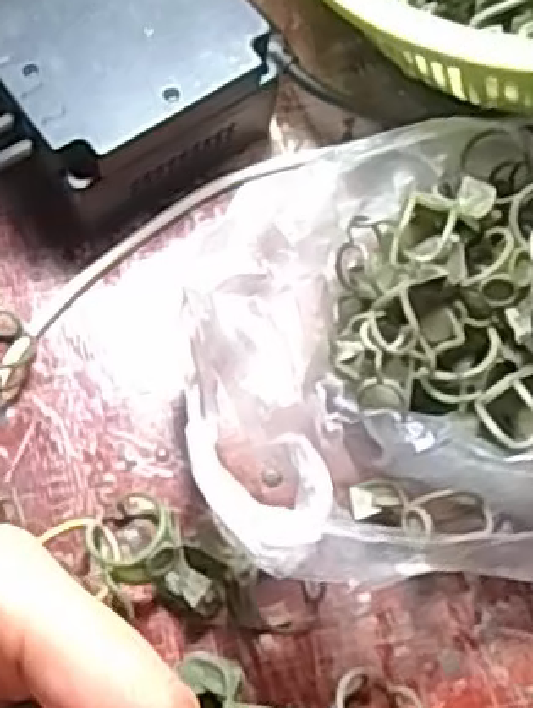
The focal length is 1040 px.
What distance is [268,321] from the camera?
0.288 metres

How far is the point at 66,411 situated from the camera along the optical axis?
310mm

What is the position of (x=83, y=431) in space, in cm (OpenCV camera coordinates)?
(-5.4, 2.2, 30.8)

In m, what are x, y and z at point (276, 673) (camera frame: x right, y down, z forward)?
(0.001, 0.081, 0.291)

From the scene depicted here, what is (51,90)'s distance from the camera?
294 millimetres

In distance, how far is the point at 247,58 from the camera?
0.990 ft

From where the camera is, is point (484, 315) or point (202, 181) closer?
point (484, 315)

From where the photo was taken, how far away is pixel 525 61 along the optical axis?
0.271m

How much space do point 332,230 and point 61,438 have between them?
0.324 feet

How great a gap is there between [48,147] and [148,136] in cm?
2.9

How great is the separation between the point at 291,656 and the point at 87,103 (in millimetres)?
159

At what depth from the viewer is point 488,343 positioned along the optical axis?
290mm

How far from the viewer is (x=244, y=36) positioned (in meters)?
0.304

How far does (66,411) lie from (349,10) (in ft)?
0.468

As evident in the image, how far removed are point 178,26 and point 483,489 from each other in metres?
0.156

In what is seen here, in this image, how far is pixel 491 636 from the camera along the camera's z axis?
299 mm

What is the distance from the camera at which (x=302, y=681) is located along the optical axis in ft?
0.953

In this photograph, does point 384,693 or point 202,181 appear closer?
point 384,693

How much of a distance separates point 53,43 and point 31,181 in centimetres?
5.0

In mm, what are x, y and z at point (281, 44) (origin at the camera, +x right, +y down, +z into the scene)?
(5, -101, 333)
